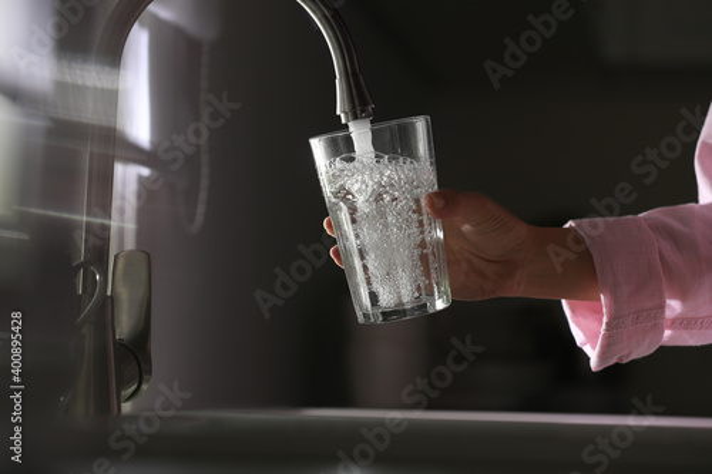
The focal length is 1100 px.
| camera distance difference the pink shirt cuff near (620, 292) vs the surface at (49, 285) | 22.2 cm |
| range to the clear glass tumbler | 71.7 cm |
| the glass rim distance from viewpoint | 68.2 cm |
